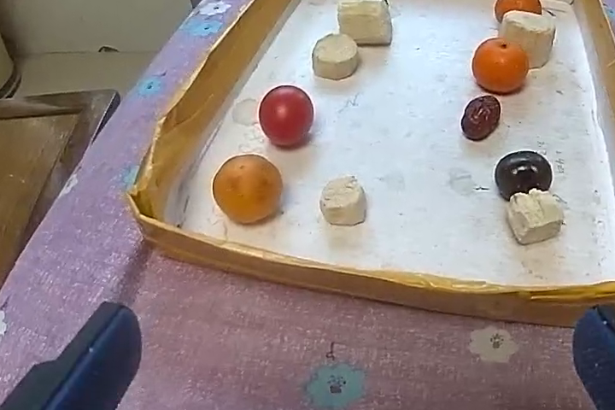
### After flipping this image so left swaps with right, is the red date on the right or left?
left

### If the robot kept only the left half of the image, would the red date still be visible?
no

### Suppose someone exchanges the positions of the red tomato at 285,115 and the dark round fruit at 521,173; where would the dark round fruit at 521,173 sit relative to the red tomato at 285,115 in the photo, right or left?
left

